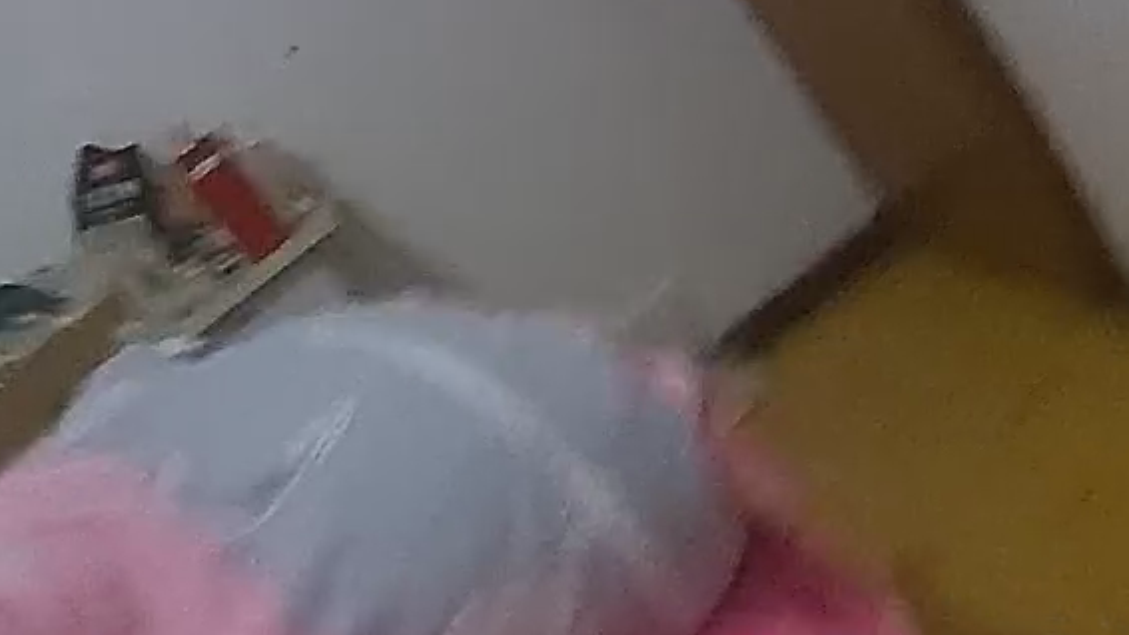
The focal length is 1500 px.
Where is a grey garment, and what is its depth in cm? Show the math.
Pixel: (473, 506)
Edges: (287, 628), (554, 317)
Size in pixels = √((554 - 287)² + (628 - 317)²) = 410 px
True size ≈ 23.0 cm
Depth = focal length · true size / size in pixels = 1500 · 23.0 / 410 = 84.1 cm
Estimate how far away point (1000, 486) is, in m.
1.658
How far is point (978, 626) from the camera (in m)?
1.464
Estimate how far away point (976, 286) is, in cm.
215.5
